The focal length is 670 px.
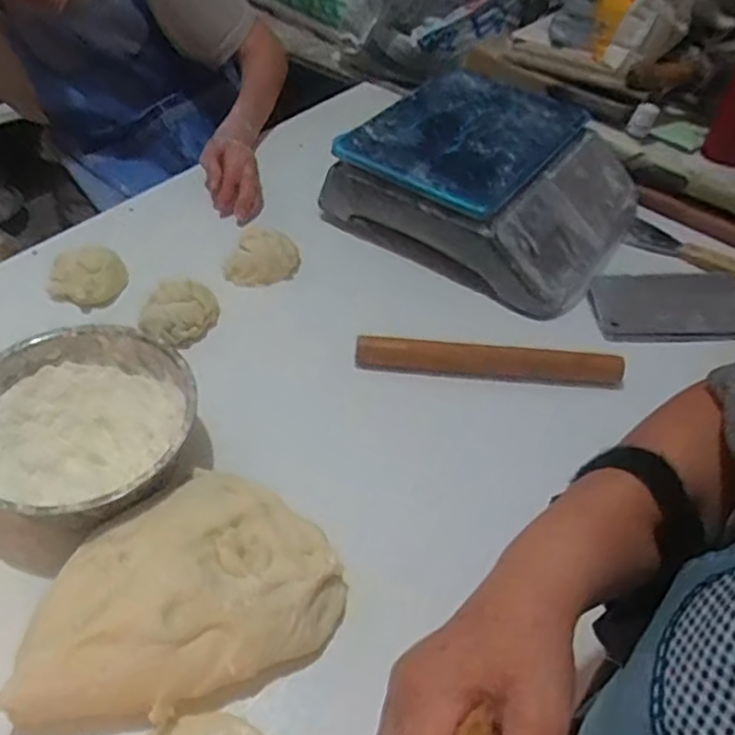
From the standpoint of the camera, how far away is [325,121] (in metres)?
1.05

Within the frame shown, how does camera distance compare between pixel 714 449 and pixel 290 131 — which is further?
pixel 290 131

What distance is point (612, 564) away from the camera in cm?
32.9

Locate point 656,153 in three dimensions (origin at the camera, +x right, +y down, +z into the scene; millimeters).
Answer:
(420, -312, 981)

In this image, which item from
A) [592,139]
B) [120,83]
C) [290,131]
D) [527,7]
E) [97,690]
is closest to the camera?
[97,690]

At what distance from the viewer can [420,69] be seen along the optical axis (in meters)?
1.63

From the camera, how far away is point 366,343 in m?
0.74

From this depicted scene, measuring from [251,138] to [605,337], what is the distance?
24.74 inches

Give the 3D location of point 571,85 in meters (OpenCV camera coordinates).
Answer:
(0.302, -0.418, 0.997)

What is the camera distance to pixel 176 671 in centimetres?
47.5

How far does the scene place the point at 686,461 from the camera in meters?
0.37

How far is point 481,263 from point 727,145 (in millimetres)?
437

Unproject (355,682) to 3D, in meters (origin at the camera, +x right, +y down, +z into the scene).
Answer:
(-0.009, 0.244, 0.522)

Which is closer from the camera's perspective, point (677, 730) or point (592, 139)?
point (677, 730)

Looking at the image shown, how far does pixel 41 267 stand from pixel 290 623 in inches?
22.00

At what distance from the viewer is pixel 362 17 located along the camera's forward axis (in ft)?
5.03

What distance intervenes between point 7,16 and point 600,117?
930 mm

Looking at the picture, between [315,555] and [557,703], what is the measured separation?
0.31 m

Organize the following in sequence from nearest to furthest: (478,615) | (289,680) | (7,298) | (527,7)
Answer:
(478,615) < (289,680) < (7,298) < (527,7)

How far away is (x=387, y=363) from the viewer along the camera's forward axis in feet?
2.45

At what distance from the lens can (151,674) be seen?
471 millimetres

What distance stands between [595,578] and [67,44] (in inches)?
46.53

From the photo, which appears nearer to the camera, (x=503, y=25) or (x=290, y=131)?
(x=290, y=131)
